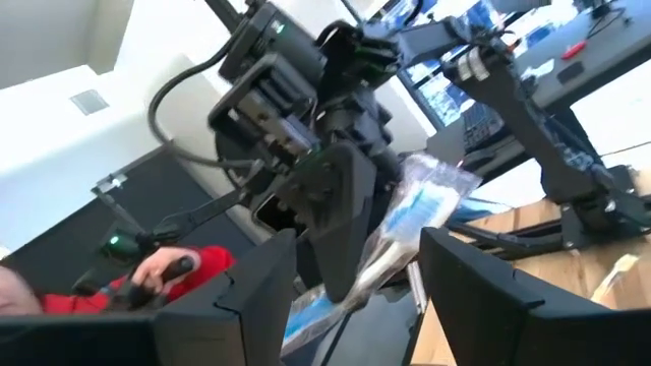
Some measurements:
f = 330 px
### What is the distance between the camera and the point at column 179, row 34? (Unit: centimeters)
Roughly 295.7 centimeters.

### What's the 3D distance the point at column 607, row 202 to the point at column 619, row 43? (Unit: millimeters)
Roughly 535 millimeters.

